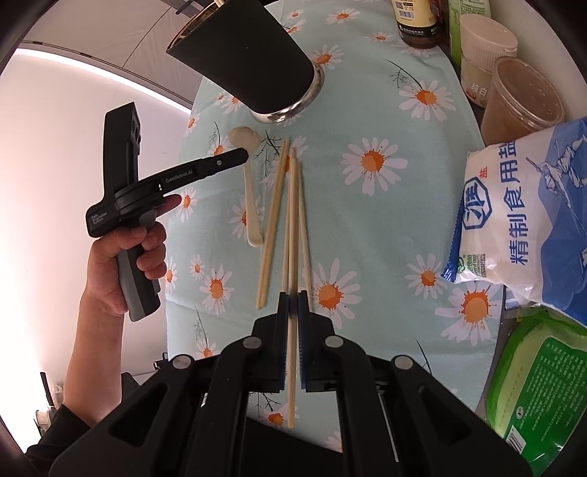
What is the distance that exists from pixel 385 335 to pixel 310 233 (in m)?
0.120

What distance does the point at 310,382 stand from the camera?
0.217ft

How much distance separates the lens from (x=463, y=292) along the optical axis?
14.1 centimetres

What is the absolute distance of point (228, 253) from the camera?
27.5 cm

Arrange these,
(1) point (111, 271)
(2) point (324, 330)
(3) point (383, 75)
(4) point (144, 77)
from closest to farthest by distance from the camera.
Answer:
(2) point (324, 330), (1) point (111, 271), (3) point (383, 75), (4) point (144, 77)

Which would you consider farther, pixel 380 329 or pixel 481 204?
pixel 380 329

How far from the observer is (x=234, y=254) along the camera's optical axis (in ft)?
0.884

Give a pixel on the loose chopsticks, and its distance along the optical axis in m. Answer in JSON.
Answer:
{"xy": [273, 216], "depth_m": 0.241}

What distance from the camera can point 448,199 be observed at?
153mm

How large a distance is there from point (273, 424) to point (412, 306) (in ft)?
0.726

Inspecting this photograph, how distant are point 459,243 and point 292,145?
0.200 meters

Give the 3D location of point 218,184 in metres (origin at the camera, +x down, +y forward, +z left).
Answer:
(-0.085, 0.302, 0.104)

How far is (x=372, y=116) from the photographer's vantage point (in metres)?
0.194

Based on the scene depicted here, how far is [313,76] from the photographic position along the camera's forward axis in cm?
22.4

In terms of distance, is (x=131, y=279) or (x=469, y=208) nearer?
(x=469, y=208)

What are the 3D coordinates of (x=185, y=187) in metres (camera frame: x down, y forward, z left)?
(-0.095, 0.348, 0.181)

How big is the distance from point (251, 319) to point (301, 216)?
12.9cm

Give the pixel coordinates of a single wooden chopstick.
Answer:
[291,235]

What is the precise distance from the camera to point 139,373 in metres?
1.104

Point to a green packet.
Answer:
(535, 396)
